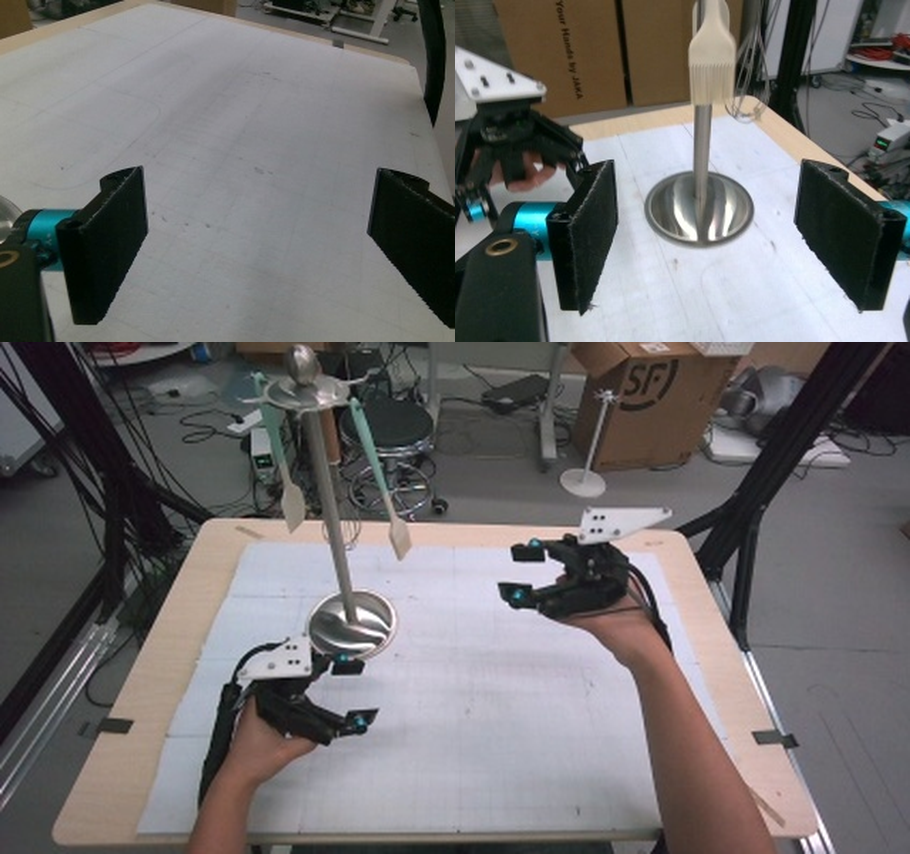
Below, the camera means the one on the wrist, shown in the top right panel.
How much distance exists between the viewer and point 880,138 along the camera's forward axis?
1464 mm

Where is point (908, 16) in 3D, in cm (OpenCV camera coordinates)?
(169.2, -115.3, 233.0)

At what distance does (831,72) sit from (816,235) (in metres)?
2.668

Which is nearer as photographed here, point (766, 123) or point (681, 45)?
point (766, 123)

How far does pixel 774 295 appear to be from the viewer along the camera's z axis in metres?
0.320

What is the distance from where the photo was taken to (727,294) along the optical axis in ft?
1.057

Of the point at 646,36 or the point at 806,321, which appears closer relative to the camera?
the point at 806,321

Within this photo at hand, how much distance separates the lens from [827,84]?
2305 millimetres

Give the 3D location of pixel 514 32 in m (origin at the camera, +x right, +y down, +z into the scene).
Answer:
(-0.900, -0.741, 1.616)

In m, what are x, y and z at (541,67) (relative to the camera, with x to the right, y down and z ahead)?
(-0.816, -0.595, 1.755)

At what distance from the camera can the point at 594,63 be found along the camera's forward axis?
1839 mm

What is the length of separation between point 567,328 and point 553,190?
0.713 ft

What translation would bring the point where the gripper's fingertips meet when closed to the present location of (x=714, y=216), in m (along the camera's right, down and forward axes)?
(0.035, 0.051, 0.286)

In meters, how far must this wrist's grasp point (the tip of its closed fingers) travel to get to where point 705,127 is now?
0.242

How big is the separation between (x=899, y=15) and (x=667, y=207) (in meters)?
2.783

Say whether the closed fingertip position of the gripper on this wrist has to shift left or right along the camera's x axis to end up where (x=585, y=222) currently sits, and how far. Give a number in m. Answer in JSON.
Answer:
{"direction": "left", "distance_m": 0.030}

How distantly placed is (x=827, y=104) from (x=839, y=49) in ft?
1.844

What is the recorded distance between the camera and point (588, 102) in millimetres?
1957

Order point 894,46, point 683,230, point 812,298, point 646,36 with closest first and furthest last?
point 812,298 < point 683,230 < point 646,36 < point 894,46

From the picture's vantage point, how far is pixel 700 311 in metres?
0.308

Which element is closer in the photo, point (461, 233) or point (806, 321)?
point (806, 321)

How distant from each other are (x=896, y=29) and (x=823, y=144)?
4.694 ft

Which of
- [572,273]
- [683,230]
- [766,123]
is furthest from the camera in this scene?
[766,123]

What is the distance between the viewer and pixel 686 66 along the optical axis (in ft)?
6.532

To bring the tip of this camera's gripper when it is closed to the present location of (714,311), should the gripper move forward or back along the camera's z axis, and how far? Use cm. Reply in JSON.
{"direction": "forward", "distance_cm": 19.5}

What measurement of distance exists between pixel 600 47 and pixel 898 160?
5.528 ft

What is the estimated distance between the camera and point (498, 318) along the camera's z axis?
47mm
